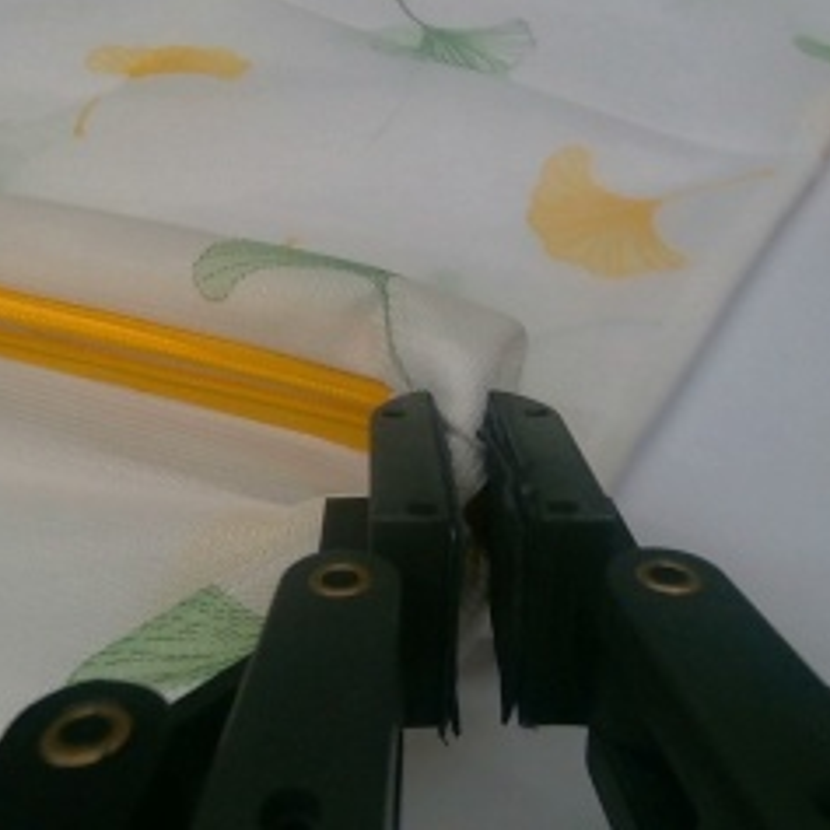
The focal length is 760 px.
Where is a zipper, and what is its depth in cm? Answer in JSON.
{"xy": [5, 320], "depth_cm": 16.5}
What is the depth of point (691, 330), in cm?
17.2
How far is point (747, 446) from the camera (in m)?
0.156
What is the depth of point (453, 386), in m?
0.121
